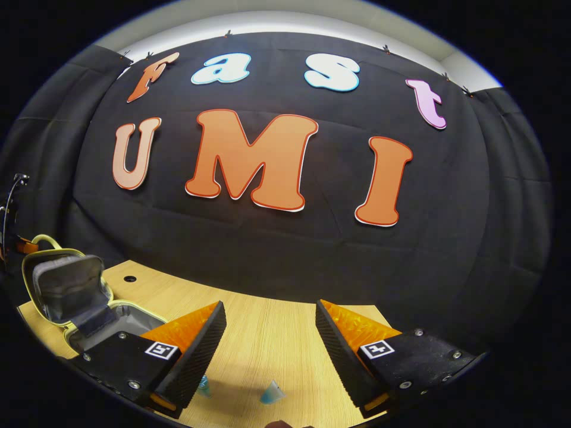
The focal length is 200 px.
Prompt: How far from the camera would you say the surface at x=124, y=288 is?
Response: 0.424 metres

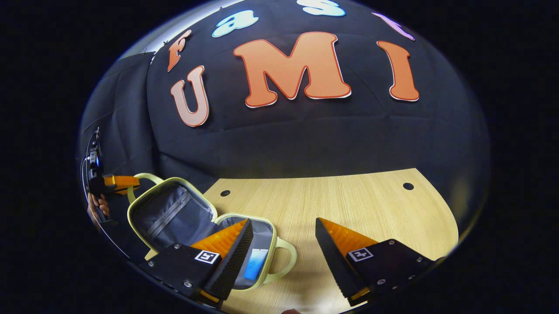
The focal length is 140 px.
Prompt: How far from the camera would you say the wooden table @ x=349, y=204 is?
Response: 0.425 metres

